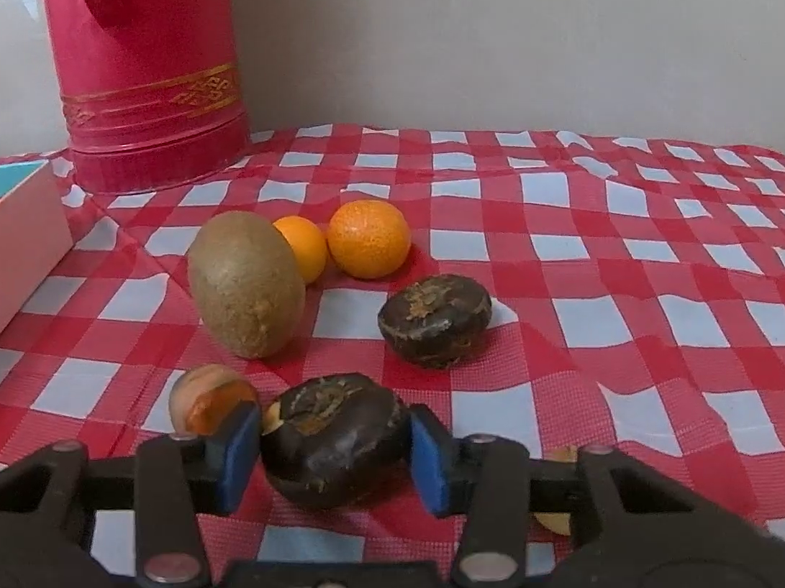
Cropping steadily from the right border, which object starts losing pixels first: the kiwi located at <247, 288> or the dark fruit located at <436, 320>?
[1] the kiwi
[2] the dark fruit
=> 2
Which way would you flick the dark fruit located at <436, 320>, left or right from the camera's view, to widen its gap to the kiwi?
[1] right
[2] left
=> 1
